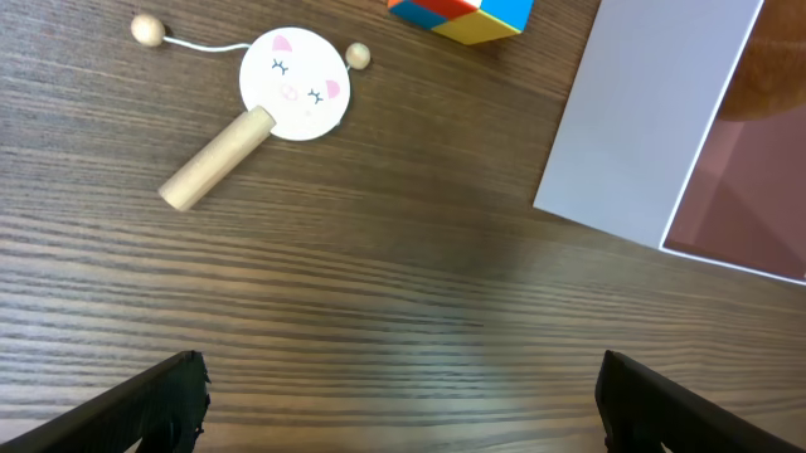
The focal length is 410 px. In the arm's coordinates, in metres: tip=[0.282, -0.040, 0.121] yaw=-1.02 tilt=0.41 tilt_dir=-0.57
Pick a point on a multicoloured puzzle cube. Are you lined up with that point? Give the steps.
Multicoloured puzzle cube: at (474, 20)
Going straight down, the gripper lands at: (307, 222)
Gap right in the picture ≈ 0.073 m
Gap up in the picture ≈ 0.098 m
Picture right, in the arm's axes = (cos(yaw), sin(yaw)) = (cos(-1.02), sin(-1.02)) = (0.523, -0.852)
Picture up, in the arm's axes = (-sin(yaw), cos(yaw)) = (0.852, 0.523)
Move = gap right × picture right + gap up × picture up = 0.073 × (0.523, -0.852) + 0.098 × (0.852, 0.523) = (0.122, -0.011) m
Target = tip + move = (0.282, -0.040) + (0.122, -0.011) = (0.404, -0.051) m
Distance to move = √(0.122² + (-0.011)²) = 0.122 m
Lined up (within 0.02 m)? 0.122 ≥ 0.02, so no
